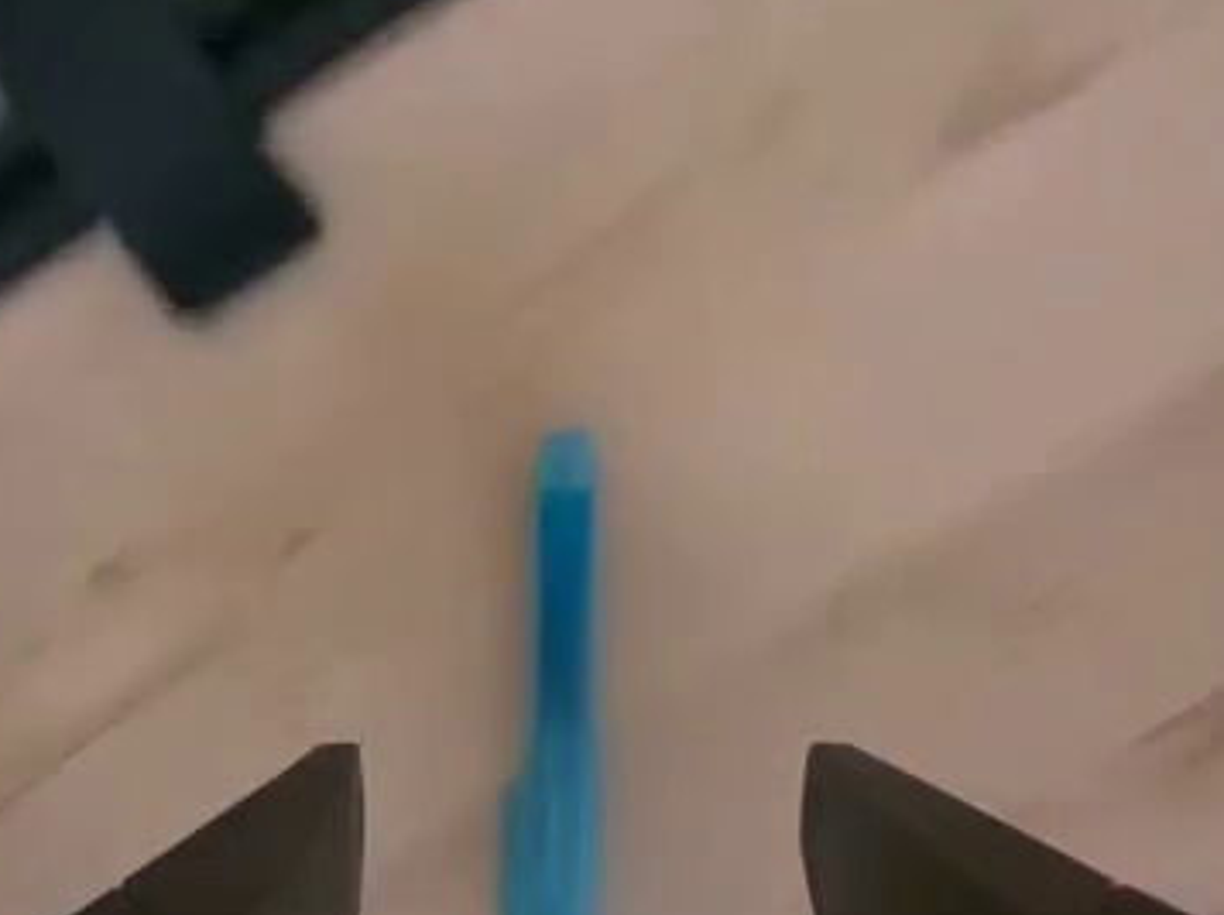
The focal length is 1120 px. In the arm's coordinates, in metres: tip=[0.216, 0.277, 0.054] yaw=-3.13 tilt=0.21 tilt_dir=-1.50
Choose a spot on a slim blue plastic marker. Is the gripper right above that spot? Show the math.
Slim blue plastic marker: pixel (553, 807)
Spot straight below the gripper: (564, 658)
Gap right in the image ≈ -0.001 m
Gap up in the image ≈ -0.025 m
Image right, in the arm's axes = (cos(yaw), sin(yaw)) = (cos(-3.13), sin(-3.13)) = (-1.000, -0.012)
Image up, in the arm's axes = (-sin(yaw), cos(yaw)) = (0.012, -1.000)
Move = gap right × image right + gap up × image up = -0.001 × (-1.000, -0.012) + (-0.025) × (0.012, -1.000) = (0.001, 0.025) m
New position = tip + move = (0.216, 0.277) + (0.001, 0.025) = (0.217, 0.302) m
Distance to move = √(0.001² + 0.025²) = 0.025 m
Lined up (within 0.02 m)? 0.025 ≥ 0.02, so no
